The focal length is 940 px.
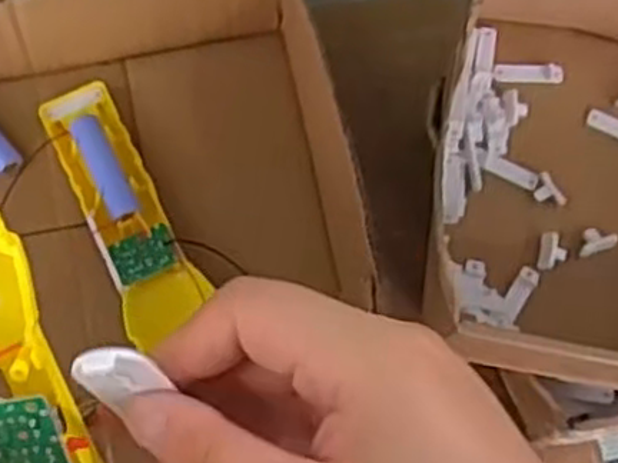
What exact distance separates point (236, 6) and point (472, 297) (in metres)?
0.21

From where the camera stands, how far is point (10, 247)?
0.21 m

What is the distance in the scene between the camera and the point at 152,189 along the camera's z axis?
0.53 meters

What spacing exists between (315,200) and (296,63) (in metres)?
0.09

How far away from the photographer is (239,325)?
8.54 inches

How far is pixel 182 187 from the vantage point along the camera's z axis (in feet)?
1.81

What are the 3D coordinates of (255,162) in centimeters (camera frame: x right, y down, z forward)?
(-3.3, -4.2, 56.1)

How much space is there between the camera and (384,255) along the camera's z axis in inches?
22.51

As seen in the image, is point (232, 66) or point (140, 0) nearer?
point (140, 0)

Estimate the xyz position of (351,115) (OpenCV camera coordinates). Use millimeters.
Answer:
(24, -74, 602)

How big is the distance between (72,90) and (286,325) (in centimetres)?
37.8

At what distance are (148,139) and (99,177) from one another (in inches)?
1.91

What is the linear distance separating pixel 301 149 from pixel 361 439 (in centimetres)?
37.5

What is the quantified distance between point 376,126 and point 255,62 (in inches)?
3.42

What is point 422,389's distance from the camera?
0.20 m

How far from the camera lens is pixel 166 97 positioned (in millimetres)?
564

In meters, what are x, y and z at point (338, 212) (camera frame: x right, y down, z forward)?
(0.015, -0.012, 0.554)

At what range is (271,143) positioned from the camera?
565mm

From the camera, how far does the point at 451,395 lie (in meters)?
0.20
